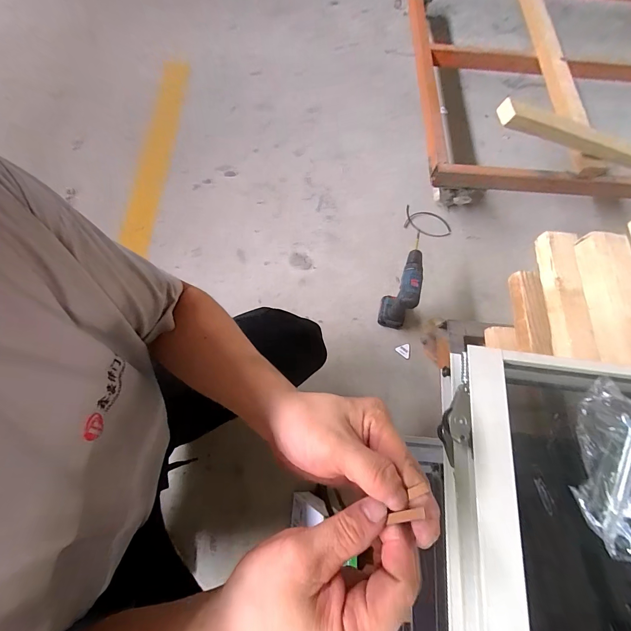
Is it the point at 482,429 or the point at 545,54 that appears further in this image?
the point at 545,54

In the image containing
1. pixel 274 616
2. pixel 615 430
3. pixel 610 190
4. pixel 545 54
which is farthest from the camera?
pixel 545 54

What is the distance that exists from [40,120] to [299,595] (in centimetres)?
195.6

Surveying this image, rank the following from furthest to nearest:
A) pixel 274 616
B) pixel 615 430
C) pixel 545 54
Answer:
pixel 545 54 > pixel 615 430 > pixel 274 616

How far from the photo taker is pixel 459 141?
1276 millimetres

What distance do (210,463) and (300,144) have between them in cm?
109.0

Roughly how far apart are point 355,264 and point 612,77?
120.3 centimetres

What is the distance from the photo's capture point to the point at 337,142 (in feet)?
3.753

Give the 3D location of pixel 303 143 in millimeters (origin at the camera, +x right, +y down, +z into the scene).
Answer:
(-44, -640, 1146)

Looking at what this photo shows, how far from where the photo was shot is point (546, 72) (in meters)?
1.170

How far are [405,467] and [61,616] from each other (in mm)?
295

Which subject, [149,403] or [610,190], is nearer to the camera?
[149,403]

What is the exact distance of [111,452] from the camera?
0.290 metres

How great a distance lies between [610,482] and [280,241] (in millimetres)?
910

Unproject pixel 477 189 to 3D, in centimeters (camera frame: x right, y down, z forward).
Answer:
(51.6, -40.1, 98.2)

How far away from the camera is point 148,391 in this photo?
14.04 inches

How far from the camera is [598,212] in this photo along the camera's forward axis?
39.54 inches

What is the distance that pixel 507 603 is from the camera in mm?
228

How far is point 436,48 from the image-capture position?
112.9cm

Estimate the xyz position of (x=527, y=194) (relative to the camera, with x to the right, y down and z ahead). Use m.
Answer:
(0.665, -0.381, 0.970)

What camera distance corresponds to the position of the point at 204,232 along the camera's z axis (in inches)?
40.40

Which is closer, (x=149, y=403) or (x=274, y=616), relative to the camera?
(x=274, y=616)

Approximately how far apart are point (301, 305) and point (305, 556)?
77.7cm
